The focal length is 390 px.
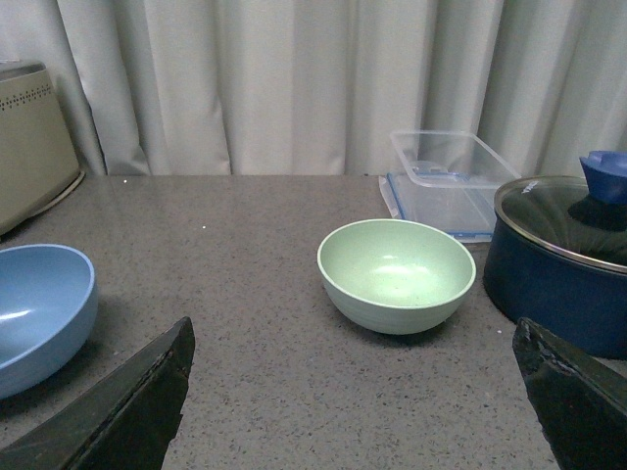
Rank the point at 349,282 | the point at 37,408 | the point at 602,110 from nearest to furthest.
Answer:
the point at 37,408
the point at 349,282
the point at 602,110

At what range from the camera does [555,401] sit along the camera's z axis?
0.276 ft

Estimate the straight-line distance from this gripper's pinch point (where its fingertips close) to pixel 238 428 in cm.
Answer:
20.9

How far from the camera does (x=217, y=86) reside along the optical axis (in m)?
0.601

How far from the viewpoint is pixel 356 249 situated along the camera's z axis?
39.5cm

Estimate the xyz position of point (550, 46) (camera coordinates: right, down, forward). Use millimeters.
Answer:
(345, -283, 564)

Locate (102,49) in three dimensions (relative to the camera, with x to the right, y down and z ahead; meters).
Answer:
(-0.301, -0.271, 0.549)

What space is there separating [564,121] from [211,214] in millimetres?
602

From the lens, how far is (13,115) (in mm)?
496

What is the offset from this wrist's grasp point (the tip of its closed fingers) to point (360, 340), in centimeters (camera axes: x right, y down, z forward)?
(3.2, 6.5, 24.0)

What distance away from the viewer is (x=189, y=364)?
0.097 m

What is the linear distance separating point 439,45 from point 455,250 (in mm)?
392

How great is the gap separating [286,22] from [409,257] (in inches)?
14.74

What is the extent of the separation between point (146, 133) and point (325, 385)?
0.539 metres

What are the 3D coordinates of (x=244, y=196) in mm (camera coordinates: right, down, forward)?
(-109, -68, 609)

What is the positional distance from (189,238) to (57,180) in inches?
10.22

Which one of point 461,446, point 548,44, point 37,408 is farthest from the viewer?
point 548,44

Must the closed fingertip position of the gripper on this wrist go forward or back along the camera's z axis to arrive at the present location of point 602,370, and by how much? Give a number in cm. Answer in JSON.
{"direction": "back", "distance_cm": 2.3}

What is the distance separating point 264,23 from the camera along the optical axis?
0.542m

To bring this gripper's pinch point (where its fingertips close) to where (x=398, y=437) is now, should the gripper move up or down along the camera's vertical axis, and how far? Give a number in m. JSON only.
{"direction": "down", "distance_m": 0.111}

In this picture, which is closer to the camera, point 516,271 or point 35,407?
point 35,407

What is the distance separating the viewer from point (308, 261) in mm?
445

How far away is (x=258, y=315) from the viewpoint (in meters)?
0.370

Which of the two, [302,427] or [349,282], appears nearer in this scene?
[302,427]

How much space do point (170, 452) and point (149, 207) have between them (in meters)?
0.411

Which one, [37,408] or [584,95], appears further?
[584,95]

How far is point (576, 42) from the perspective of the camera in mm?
589
